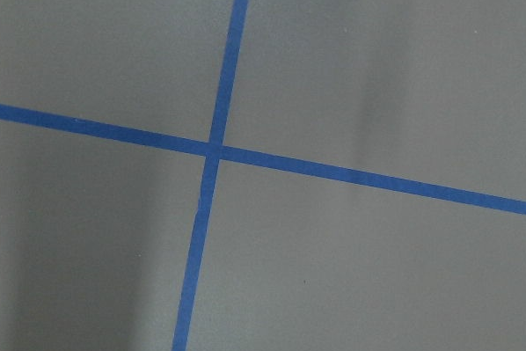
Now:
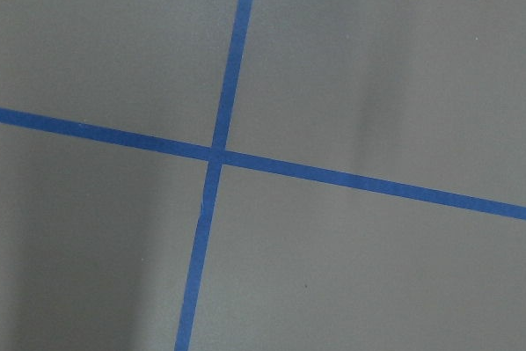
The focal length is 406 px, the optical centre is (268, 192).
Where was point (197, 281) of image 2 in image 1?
[195, 276]
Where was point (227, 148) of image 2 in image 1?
[224, 143]
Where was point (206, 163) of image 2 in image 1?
[203, 158]
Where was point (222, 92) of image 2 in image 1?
[220, 87]
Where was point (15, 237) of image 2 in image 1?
[12, 234]
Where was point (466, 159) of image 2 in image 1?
[465, 154]
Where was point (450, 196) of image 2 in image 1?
[450, 191]
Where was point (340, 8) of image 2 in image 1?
[338, 1]
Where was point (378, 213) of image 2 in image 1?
[377, 208]
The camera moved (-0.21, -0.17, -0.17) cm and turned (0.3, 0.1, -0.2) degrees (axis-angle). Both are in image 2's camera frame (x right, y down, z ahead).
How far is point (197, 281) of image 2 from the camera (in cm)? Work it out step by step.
In image 1: (195, 276)
Lens distortion: small
Without the rotation = (195, 276) rotated by (-0.3, -0.1, 0.2) degrees = (194, 278)
Parallax in x = 194 − 197 = -3 px, too small to triangulate
Depth by eye ≈ 29.9 cm
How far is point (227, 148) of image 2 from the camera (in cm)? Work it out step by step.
In image 1: (224, 143)
Lens distortion: small
Without the rotation = (224, 143) rotated by (-0.3, -0.1, 0.2) degrees = (223, 145)
Parallax in x = 223 − 227 = -4 px, too small to triangulate
Depth by eye ≈ 29.6 cm
